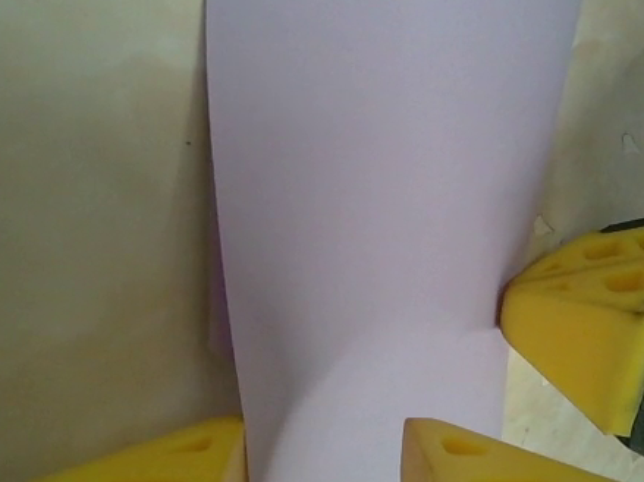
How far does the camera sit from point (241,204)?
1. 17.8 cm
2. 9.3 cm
2
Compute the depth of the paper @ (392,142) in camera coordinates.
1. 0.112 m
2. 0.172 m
1
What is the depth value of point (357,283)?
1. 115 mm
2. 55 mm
1
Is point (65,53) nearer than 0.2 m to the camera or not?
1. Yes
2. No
1
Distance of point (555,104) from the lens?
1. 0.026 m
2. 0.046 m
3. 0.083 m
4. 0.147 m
4
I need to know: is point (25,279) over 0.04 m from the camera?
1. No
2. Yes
2
